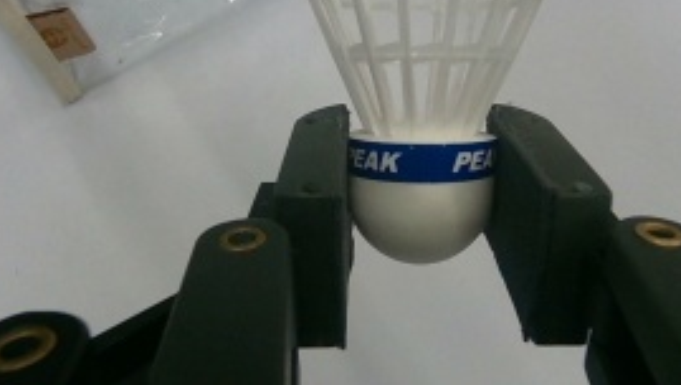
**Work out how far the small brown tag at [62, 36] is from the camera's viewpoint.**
25.0 cm

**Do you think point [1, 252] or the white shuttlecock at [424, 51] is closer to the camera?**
the white shuttlecock at [424, 51]

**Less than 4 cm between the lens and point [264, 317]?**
no

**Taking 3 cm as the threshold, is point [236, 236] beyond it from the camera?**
yes

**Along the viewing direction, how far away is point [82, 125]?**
28.6 cm

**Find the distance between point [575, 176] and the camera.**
8.0 cm

